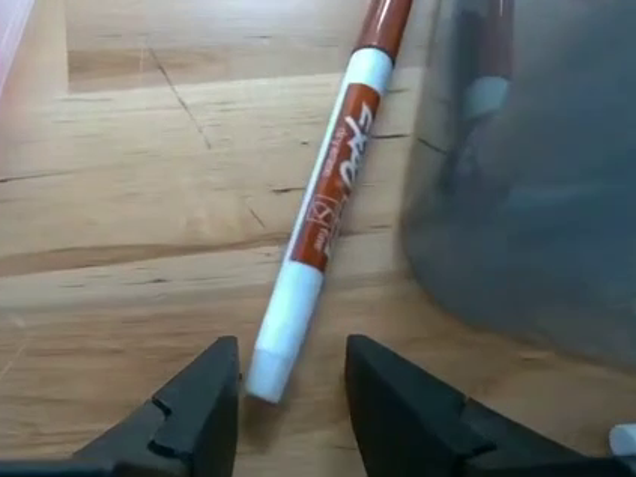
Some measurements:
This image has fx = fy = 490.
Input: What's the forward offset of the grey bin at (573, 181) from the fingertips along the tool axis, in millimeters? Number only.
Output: 33
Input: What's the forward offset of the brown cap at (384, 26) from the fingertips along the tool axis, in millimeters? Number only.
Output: 51
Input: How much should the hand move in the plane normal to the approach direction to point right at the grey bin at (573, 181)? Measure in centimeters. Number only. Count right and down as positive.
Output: (+7.6, -3.3)
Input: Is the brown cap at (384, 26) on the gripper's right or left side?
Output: right
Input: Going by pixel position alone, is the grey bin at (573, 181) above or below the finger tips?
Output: above
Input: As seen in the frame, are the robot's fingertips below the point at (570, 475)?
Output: no
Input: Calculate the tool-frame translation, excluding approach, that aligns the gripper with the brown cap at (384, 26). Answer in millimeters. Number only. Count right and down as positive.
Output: (+26, -72)
